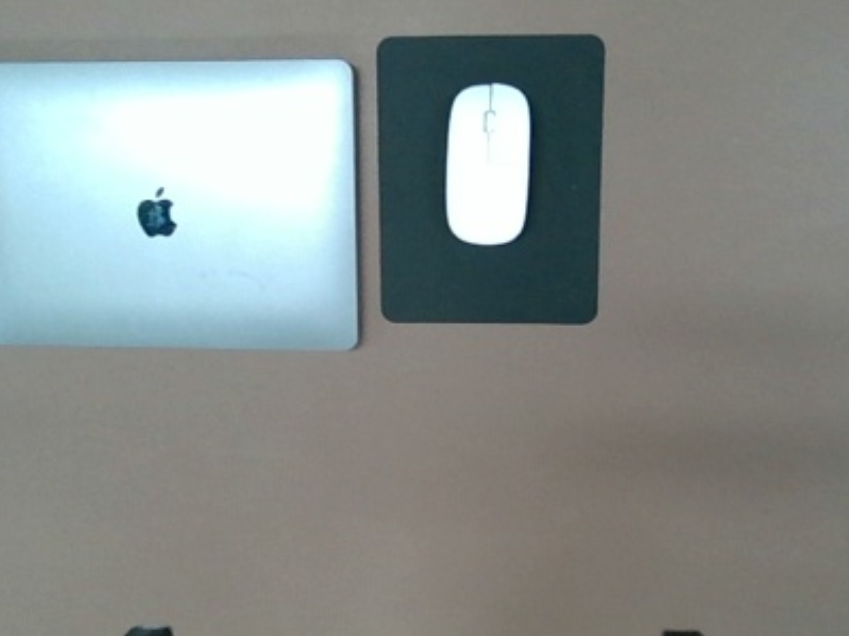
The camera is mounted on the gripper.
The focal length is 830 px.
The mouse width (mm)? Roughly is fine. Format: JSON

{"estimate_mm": 58}

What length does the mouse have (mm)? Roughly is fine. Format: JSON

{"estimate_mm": 114}

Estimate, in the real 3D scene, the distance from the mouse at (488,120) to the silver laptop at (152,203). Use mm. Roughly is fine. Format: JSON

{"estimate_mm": 259}

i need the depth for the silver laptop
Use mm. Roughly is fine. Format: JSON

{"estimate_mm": 616}

